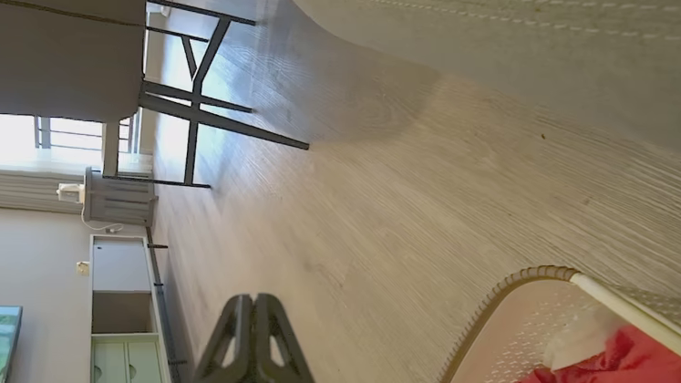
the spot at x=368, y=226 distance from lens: 2.8 ft
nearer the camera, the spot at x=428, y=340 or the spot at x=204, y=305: the spot at x=428, y=340
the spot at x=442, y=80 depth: 2.4 ft
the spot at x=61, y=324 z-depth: 7.7 ft
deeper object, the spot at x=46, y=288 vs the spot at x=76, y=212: the spot at x=76, y=212
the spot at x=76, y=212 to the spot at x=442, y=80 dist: 11.8 ft
